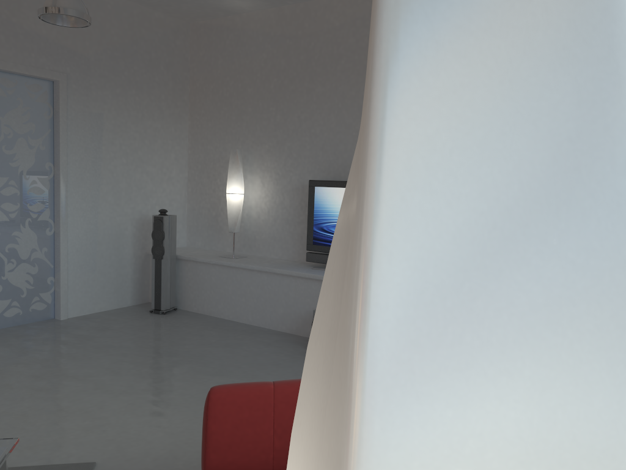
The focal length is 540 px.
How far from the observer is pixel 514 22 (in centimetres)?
29

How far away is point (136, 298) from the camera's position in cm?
653

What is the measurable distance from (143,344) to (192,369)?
87 cm

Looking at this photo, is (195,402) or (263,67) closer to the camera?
(195,402)

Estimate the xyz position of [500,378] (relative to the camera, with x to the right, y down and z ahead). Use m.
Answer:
(0.10, 0.08, 0.28)

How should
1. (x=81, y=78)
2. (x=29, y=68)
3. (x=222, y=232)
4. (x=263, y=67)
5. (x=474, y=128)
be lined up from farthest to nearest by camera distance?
(x=222, y=232), (x=263, y=67), (x=81, y=78), (x=29, y=68), (x=474, y=128)

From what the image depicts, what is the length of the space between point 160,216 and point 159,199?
749mm

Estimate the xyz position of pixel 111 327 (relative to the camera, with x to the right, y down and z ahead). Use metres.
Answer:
(-2.05, 0.94, 5.52)

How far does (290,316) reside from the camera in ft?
18.1

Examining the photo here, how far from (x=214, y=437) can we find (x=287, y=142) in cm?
444

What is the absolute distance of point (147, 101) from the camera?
6.43 metres

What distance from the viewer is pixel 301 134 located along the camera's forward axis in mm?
6042

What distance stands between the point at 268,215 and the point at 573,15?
612 centimetres

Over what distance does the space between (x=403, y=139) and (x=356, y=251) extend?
66 mm

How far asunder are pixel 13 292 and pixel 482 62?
19.6 ft

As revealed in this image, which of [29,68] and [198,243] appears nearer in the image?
[29,68]

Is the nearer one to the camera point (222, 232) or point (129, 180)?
point (129, 180)

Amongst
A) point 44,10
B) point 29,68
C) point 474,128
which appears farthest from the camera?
point 29,68

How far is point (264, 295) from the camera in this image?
224 inches

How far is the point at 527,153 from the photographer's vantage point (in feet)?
0.95

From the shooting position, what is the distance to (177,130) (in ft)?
22.5

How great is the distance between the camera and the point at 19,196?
17.5ft

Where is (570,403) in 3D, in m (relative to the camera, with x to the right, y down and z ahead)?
(0.14, 0.09, 0.29)
